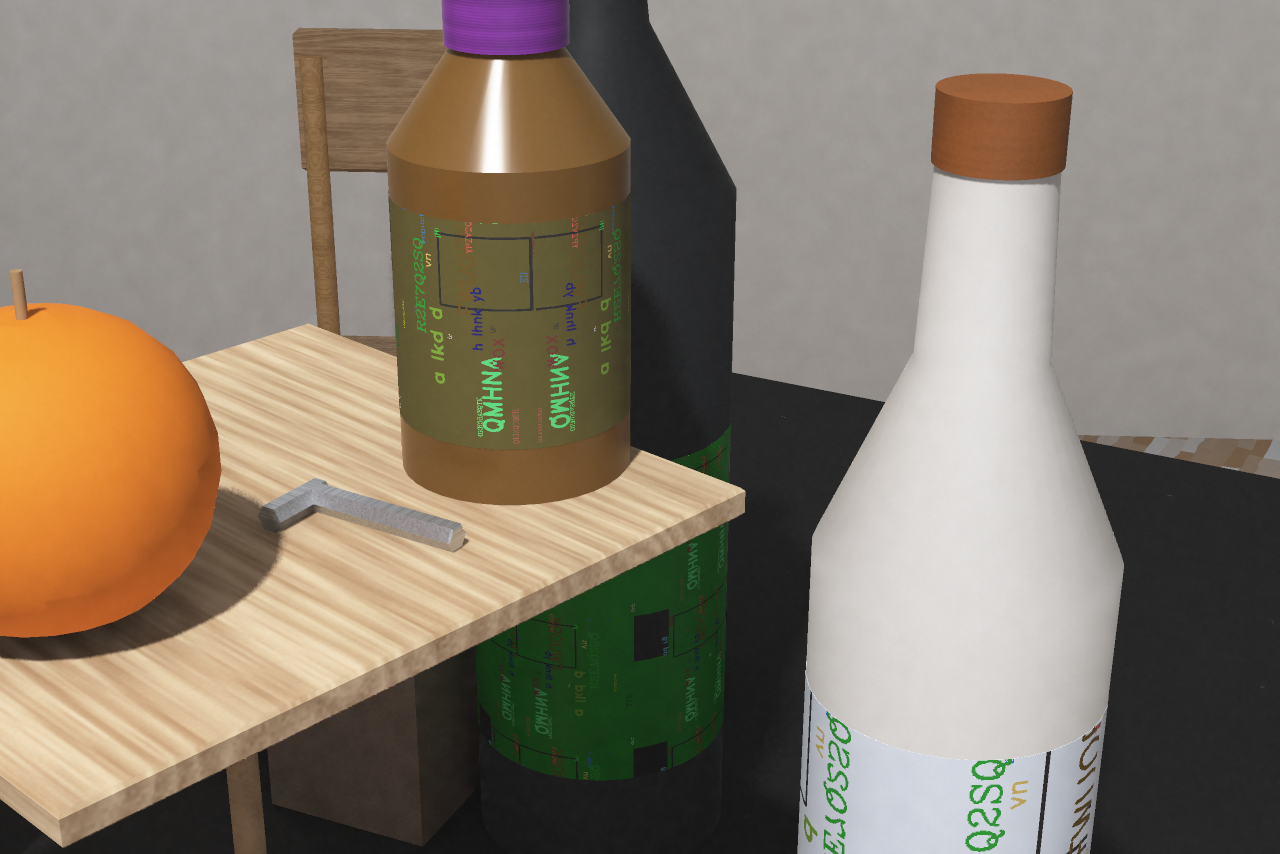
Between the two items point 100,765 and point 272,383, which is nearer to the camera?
point 100,765

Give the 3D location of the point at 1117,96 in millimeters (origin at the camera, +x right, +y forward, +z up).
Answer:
(777, 2977, 538)

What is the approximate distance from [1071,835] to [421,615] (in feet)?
0.570

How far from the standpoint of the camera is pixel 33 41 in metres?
3.037

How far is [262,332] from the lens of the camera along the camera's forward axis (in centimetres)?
321.9

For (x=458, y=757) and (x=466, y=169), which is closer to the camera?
(x=466, y=169)

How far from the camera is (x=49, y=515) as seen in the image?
0.354 meters

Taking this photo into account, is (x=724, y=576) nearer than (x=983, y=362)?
No

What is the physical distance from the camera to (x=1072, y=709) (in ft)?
1.423

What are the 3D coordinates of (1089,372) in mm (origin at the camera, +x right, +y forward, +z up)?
(778, 3166, 94)

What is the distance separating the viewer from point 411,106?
43.7cm

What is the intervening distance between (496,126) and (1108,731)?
16.31 inches

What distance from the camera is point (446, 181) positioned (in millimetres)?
421

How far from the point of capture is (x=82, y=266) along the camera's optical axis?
3188mm

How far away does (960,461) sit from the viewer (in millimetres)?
418

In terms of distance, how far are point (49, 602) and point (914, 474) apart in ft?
0.629

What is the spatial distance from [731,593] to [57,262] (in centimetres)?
261.6
